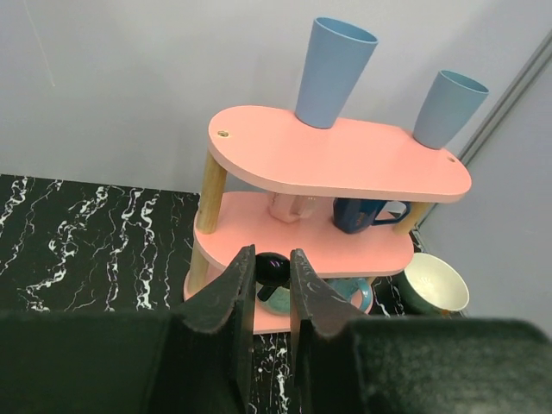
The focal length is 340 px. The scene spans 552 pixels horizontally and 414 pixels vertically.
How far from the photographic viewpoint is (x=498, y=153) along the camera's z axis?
805mm

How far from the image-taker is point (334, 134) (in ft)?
1.60

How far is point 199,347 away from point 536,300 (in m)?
0.88

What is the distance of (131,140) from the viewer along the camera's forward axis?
0.72 m

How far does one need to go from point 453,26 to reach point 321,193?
1.716 feet

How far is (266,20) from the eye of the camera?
593 millimetres

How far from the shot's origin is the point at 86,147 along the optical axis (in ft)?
2.36

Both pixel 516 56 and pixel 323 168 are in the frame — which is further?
pixel 516 56

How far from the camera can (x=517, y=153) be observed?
2.492 ft

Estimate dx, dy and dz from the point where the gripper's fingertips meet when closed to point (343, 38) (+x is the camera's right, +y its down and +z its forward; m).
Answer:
(0.080, -0.222, 0.244)

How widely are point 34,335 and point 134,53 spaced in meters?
0.68

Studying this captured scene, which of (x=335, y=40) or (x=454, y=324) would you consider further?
(x=335, y=40)

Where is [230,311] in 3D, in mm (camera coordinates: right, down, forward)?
(-11, 23, 78)

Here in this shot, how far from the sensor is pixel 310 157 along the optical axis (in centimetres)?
42.2

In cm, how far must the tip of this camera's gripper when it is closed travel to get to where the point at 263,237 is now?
38.4

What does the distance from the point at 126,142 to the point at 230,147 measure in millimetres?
438

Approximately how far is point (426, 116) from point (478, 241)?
48.0cm

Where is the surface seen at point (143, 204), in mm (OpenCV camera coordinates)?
(-311, -13, 780)

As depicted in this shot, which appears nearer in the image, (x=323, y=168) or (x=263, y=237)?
(x=323, y=168)

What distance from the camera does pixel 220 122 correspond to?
0.43 meters

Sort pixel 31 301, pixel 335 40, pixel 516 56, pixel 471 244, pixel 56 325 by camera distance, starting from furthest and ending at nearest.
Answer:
pixel 471 244
pixel 516 56
pixel 31 301
pixel 335 40
pixel 56 325

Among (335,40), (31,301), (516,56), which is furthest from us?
(516,56)

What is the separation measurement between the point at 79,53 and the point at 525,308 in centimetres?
101.9

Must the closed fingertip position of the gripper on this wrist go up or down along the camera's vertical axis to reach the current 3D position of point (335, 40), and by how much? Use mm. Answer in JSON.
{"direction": "up", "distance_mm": 221}

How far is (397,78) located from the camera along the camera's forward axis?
714 millimetres

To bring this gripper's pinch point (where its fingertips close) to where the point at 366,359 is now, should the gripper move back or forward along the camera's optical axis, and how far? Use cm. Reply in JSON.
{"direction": "back", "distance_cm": 10.8}

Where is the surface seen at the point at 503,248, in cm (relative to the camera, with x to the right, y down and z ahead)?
(52.8, 9.0, 77.7)
